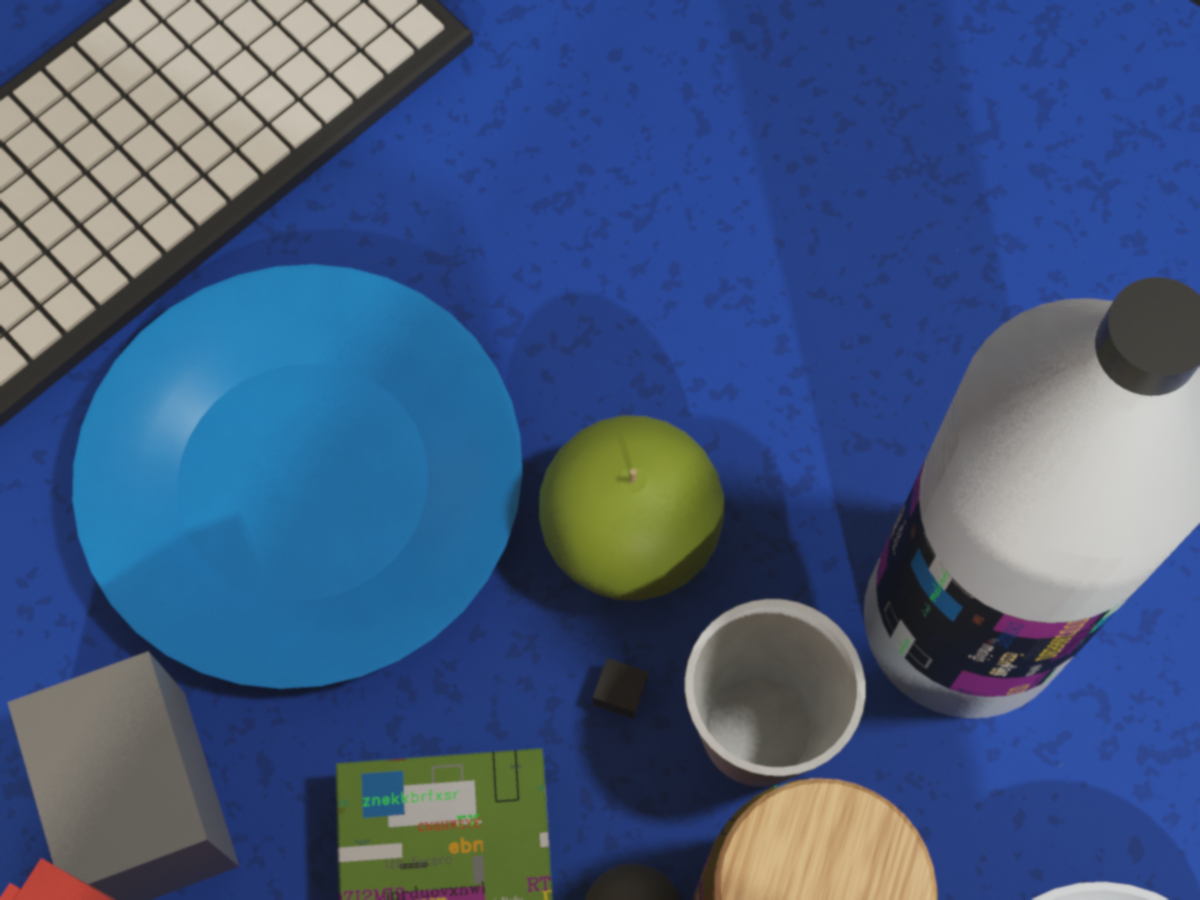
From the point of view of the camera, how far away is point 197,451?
0.865 meters

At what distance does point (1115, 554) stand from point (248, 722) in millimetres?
386

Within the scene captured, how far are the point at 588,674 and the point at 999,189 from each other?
0.298 meters

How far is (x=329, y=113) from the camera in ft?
2.978

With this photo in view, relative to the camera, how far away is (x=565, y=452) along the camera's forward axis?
31.87 inches

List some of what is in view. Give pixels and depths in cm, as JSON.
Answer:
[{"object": "block", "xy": [620, 688], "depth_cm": 81.8}]

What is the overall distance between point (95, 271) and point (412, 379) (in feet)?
0.495

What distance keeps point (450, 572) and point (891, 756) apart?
20.1 cm

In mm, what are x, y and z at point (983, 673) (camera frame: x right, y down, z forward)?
(147, 86, 758)

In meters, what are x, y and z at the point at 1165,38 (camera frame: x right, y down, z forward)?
(0.270, -0.197, 0.942)

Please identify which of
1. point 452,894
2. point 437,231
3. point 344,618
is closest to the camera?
point 452,894

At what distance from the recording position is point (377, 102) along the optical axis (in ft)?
2.997

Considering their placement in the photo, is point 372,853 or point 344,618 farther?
point 344,618

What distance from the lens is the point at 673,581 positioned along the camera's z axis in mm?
805

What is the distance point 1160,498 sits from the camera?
596 millimetres

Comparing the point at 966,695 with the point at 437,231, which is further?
the point at 437,231

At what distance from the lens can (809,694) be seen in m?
0.815

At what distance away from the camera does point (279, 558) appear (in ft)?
2.783
